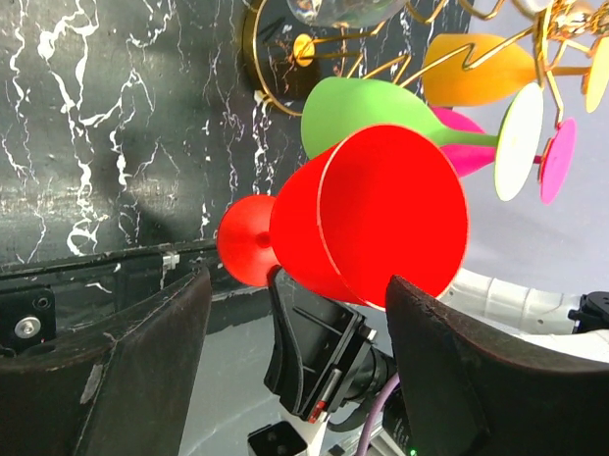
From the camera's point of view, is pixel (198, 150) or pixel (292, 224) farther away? Pixel (198, 150)
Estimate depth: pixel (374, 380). 0.348 m
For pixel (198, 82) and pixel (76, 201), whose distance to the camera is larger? Pixel (198, 82)
